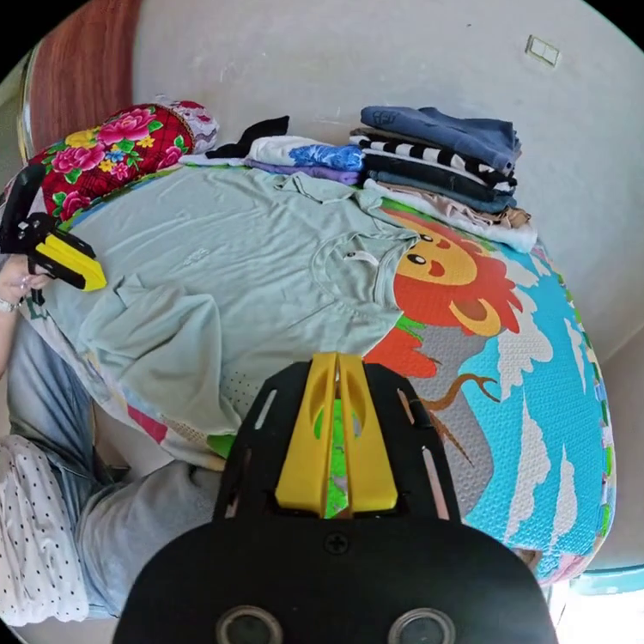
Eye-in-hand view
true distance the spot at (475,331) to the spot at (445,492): 27.8 cm
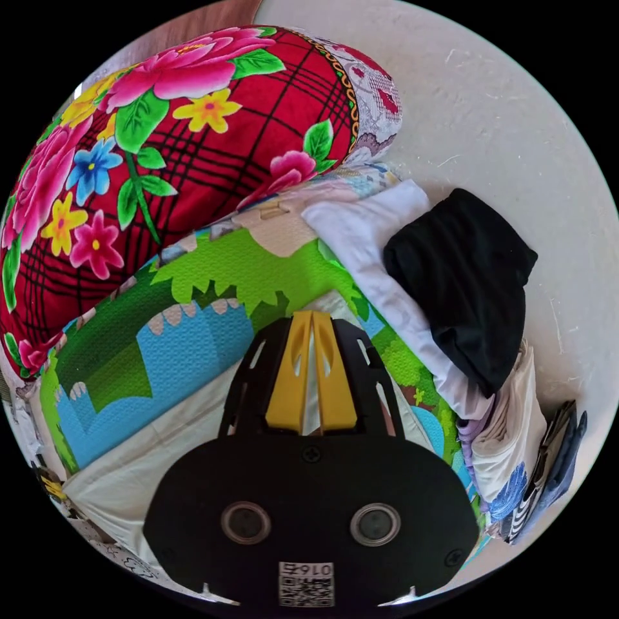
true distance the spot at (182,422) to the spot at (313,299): 20.1 cm
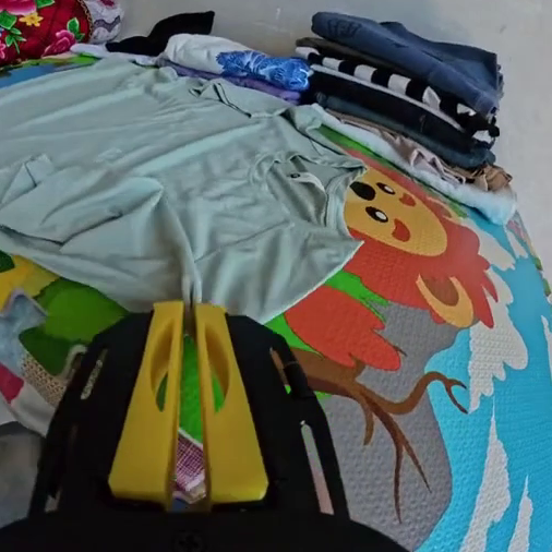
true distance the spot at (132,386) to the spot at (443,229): 49.4 cm
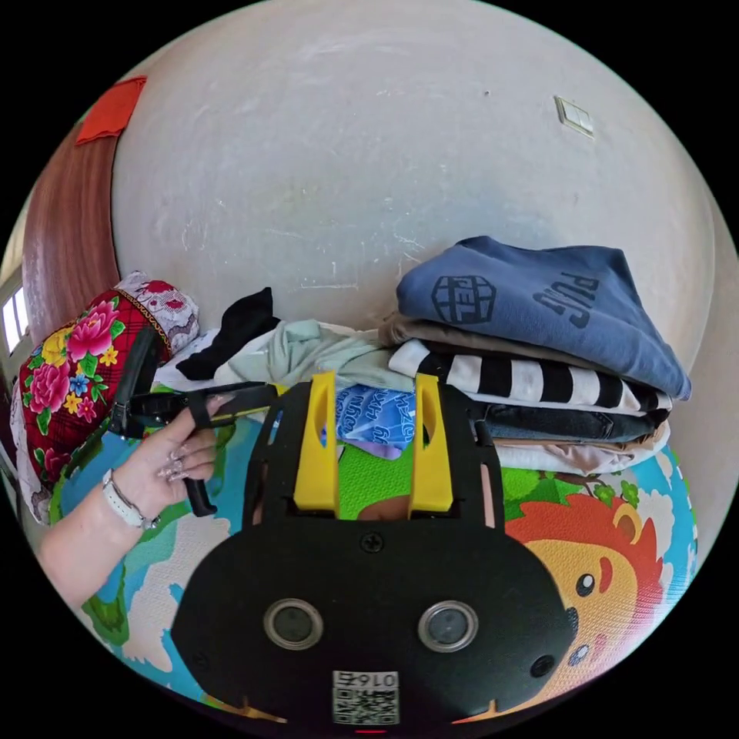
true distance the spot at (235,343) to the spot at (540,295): 59.0 cm
